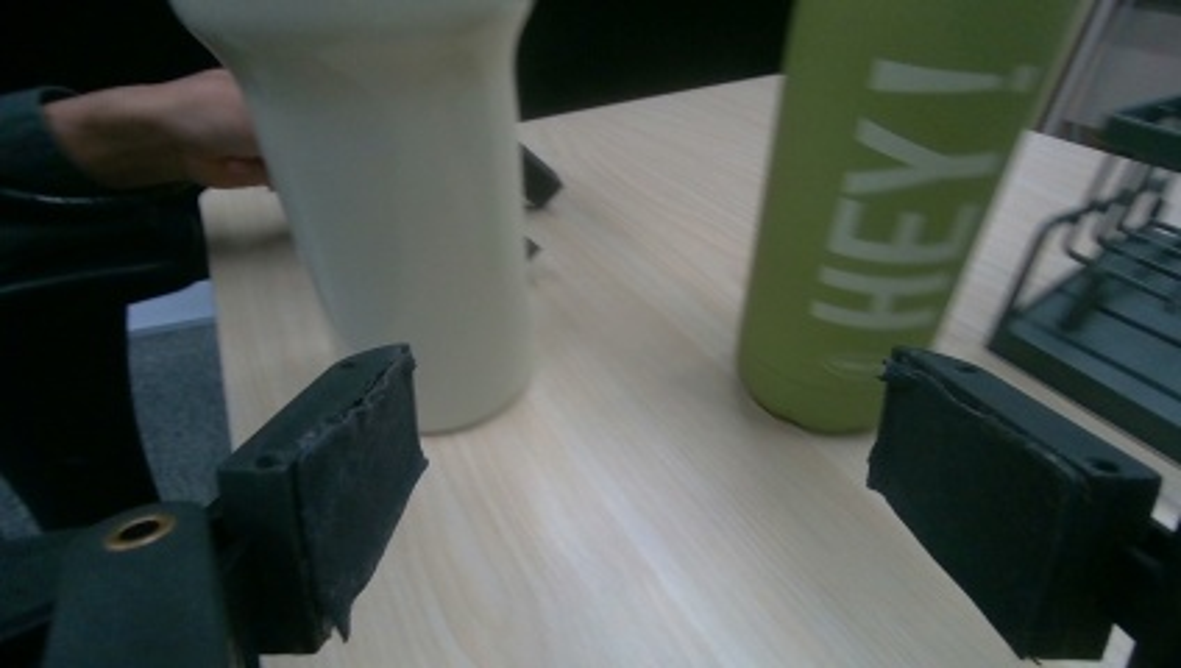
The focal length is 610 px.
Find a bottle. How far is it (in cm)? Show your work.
Location: (892, 210)
Opposite edges: (773, 142), (978, 230)
Apparent size = sqrt((978 - 773)**2 + (230 - 142)**2) = 223 px
Real size ~ 6.5 cm
Distance = focal length * real size / apparent size = 610 * 6.5 / 223 = 17.8 cm
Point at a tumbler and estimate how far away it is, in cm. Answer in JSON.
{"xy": [388, 196], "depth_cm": 17.8}
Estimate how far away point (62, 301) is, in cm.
30.9
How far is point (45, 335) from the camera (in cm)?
32.0
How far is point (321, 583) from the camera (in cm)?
6.6
